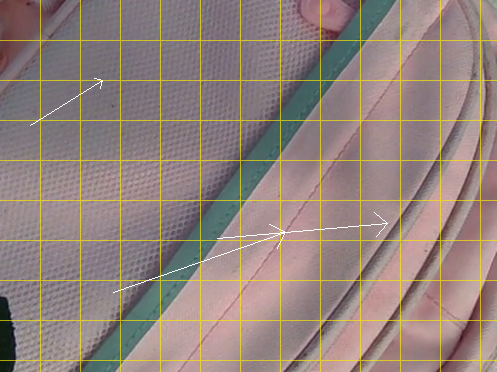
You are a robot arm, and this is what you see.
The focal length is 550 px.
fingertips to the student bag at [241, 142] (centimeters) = 11.1
